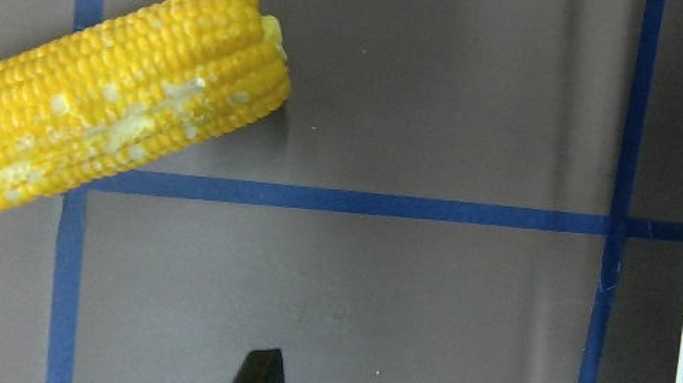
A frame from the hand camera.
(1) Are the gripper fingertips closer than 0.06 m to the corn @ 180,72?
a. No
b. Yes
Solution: a.
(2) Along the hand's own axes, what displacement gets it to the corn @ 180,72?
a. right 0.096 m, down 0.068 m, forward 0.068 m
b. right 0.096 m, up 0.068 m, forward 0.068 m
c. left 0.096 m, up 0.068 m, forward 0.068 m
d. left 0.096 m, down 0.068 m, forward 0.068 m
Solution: c.
